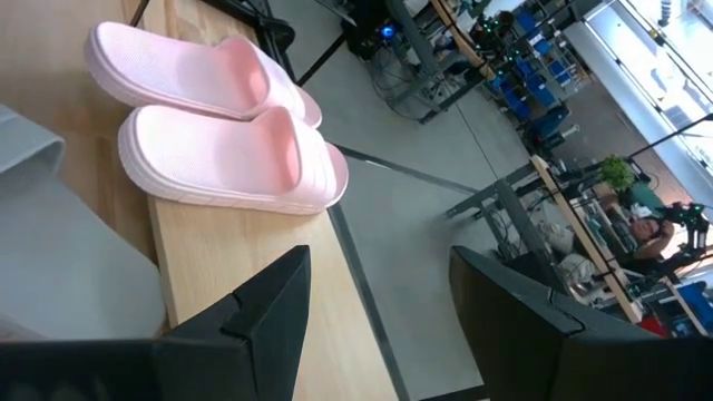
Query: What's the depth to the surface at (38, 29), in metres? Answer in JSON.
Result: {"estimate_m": 0.33}
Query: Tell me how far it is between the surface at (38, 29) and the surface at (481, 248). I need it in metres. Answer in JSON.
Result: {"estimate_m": 3.16}
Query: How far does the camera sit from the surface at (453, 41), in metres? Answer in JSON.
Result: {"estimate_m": 3.07}
